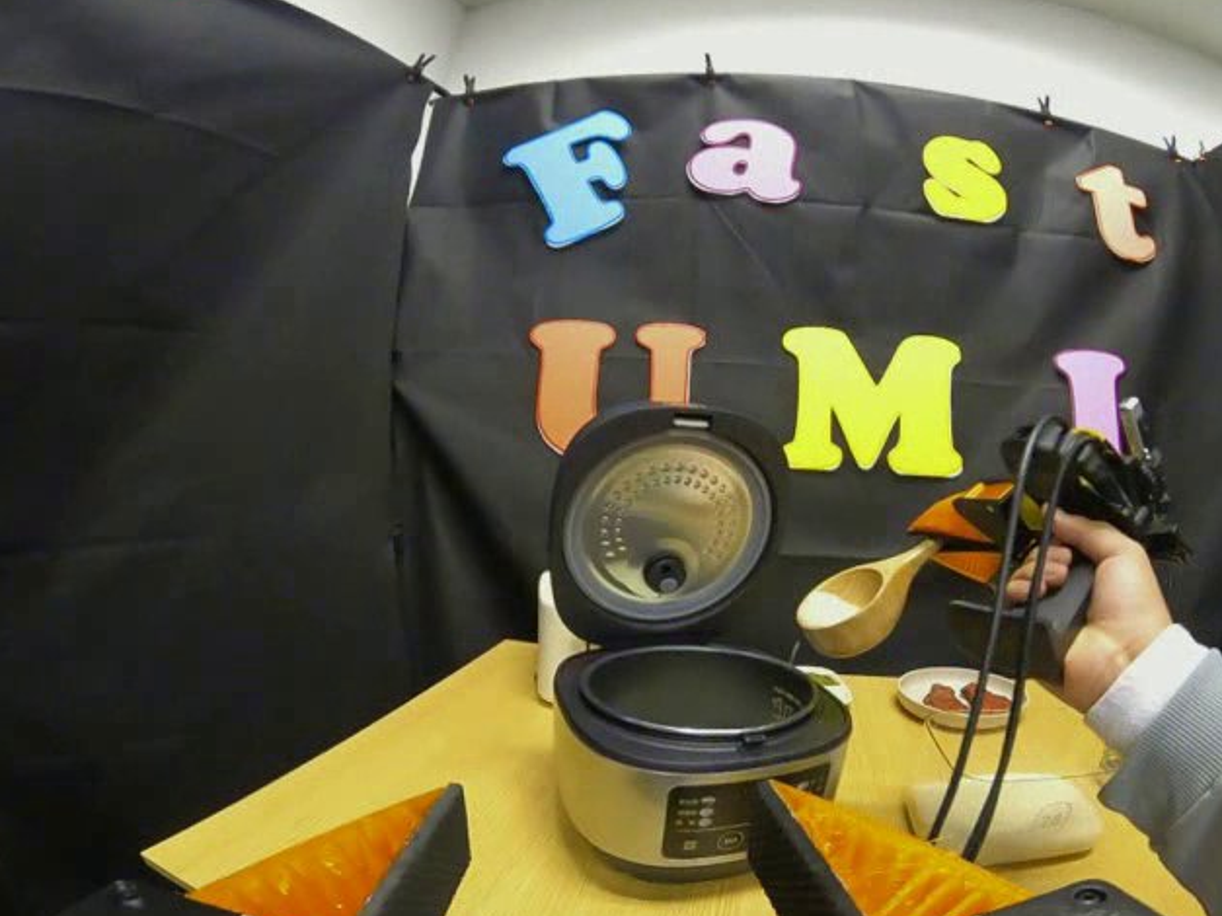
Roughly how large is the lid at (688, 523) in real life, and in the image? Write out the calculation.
True size ≈ 19.9 cm
Edge pixels: (550, 523), (774, 523)
Apparent size = 774 - 550 = 224 px
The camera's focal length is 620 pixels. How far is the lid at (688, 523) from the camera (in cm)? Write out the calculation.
Depth = focal length * true size / apparent size = 620 * 19.9 / 224 = 55.1 cm
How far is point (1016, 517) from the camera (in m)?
0.273
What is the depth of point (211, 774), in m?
0.753
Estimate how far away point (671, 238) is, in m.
1.064
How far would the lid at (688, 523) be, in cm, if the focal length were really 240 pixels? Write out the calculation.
Depth = focal length * true size / apparent size = 240 * 19.9 / 224 = 21.3 cm
